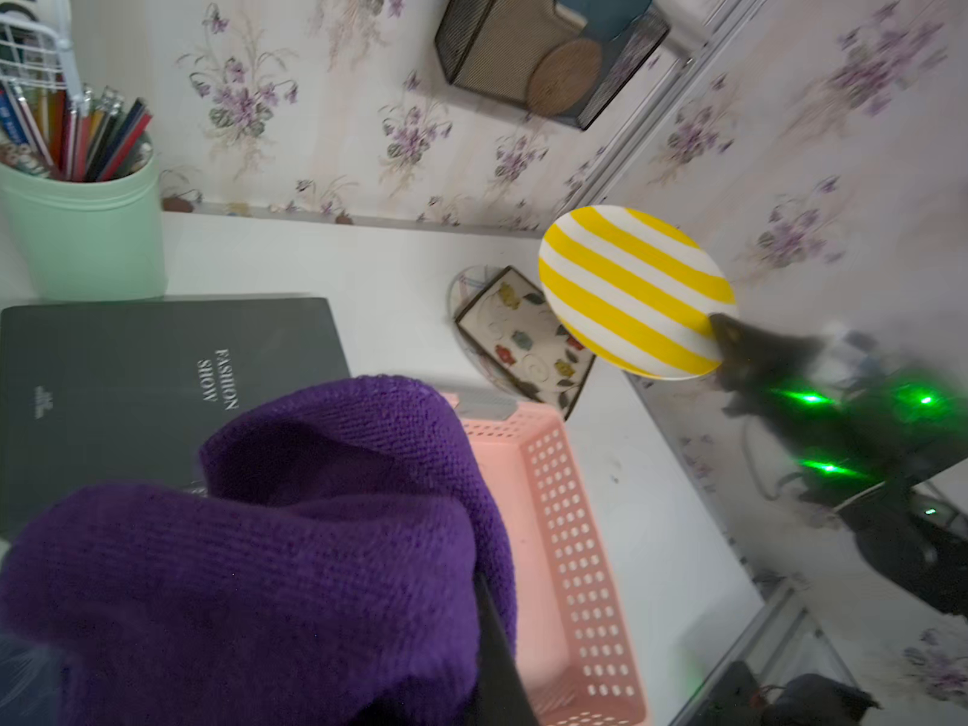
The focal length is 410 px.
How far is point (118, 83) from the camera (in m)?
0.424
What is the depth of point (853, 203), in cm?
57.7
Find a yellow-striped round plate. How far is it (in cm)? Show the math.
Position in the image: (633, 285)
Edge pixels: (541, 246), (710, 327)
Span in the image = √((710 - 541)² + (327 - 246)²) = 187 px
Physical span ≈ 22.7 cm
Depth = focal length × physical span / span in the image = 410 × 22.7 / 187 = 49.8 cm
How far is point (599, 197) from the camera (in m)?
0.876
